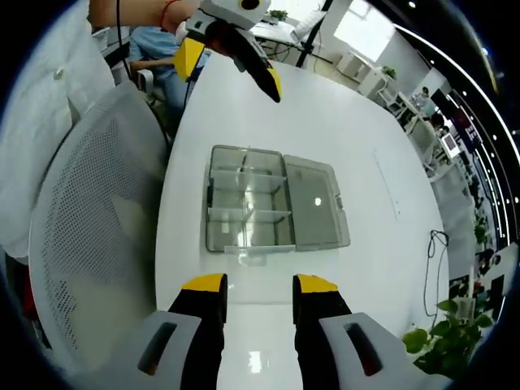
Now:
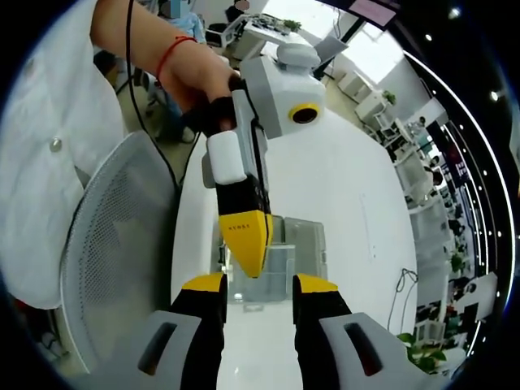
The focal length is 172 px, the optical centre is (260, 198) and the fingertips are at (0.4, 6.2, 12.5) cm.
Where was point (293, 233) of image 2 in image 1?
[297, 175]
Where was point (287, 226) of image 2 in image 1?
[288, 166]
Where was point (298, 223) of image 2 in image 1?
[302, 163]
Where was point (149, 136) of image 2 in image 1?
[138, 90]
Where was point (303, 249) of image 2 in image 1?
[312, 192]
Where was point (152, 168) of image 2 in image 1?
[141, 119]
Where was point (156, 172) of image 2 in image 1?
[145, 124]
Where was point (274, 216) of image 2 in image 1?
[271, 153]
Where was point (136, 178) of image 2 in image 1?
[124, 123]
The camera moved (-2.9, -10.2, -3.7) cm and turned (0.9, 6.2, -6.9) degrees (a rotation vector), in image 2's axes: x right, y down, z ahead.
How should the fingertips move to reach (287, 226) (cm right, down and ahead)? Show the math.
Match in image 1: (288, 166)
Lens distortion: small
Without the rotation = (288, 166) rotated by (-0.9, -6.2, 6.9) degrees = (273, 172)
Shift in y = 172 - 226 = -54 px
Pixels from centre = 172 - 198 = -26 px
Depth = (focal length · move down - pixels from centre · move ahead) / shift = (172 · (-10.2) - (-26) · (-3.7)) / (-54) = (-1754.4 - 96.2) / (-54) = -1850.6 / (-54) = 34.3 cm
Right of the camera = (x - centre x) · depth / focal length = (287 - 260) · 34.3 / 172 = 5.4 cm
Down from the camera = (y - centre y) · depth / focal length = (226 - 198) · 34.3 / 172 = 5.6 cm
Offset = (right, down, depth) - fingertips = (5.4, 5.6, 34.3) - (0.4, 6.2, 12.5) = (5.0, -0.6, 21.8) cm
Is that point where the fingertips would close? no
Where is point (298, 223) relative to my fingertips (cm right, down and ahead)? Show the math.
Match in image 1: (302, 163)
Lens distortion: small
Without the rotation = (302, 163) rotated by (-0.9, -6.2, 6.9) degrees = (286, 171)
Shift in y = 171 - 223 = -52 px
Pixels from centre = 171 - 198 = -27 px
Depth = (focal length · move down - pixels from centre · move ahead) / shift = (172 · (-10.2) - (-27) · (-3.7)) / (-52) = (-1754.4 - 99.9) / (-52) = -1854.3 / (-52) = 35.7 cm
Right of the camera ≈ 8.0 cm
Down from the camera ≈ 5.1 cm
Offset = (right, down, depth) - fingertips = (8.0, 5.1, 35.7) - (0.4, 6.2, 12.5) = (7.6, -1.1, 23.2) cm
Is that point where the fingertips would close? no
